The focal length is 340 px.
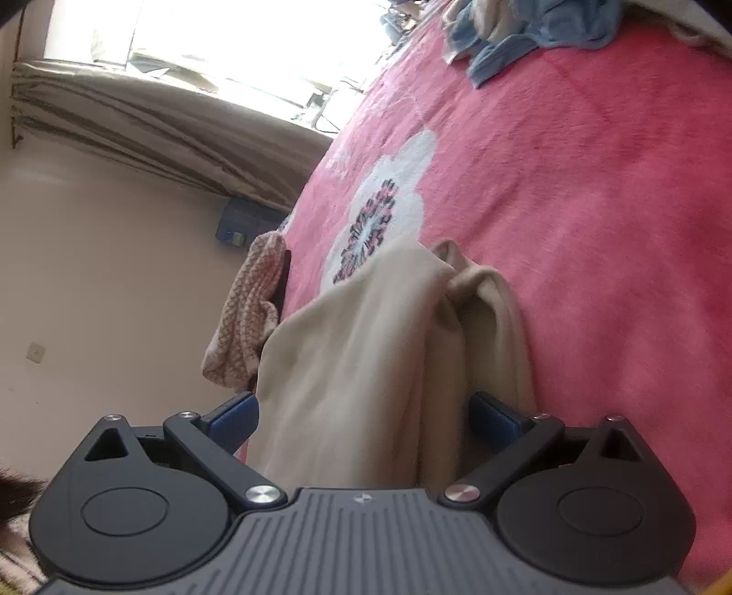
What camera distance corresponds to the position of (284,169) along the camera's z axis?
1661 mm

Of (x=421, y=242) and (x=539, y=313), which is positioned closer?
(x=539, y=313)

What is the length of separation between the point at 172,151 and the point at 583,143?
1892mm

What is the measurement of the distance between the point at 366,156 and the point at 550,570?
0.503 m

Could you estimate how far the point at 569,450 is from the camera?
0.073 m

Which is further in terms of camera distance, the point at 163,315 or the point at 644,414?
the point at 163,315

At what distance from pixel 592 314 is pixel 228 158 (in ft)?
6.126

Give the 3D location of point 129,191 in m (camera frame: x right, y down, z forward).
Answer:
(-1.369, -0.703, 1.517)

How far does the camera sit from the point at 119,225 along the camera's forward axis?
141.9 centimetres

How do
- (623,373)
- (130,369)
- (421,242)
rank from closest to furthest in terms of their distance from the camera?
1. (623,373)
2. (421,242)
3. (130,369)

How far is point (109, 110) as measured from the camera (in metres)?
1.206

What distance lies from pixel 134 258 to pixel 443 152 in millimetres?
1695

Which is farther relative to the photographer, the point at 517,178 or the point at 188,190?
the point at 188,190

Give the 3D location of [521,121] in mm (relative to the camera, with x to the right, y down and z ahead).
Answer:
(100, -124, 176)

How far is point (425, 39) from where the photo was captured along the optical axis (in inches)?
15.77

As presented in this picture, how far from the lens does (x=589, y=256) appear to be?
0.384 feet

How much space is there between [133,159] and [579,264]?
2136mm

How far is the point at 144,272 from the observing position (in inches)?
55.73

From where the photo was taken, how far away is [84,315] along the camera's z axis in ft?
3.753

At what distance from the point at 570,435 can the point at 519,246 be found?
0.354 feet

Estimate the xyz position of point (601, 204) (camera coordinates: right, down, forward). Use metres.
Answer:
(0.102, -0.047, 0.115)

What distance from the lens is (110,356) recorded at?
1.149m

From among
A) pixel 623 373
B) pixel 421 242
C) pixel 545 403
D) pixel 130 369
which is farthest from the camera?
pixel 130 369
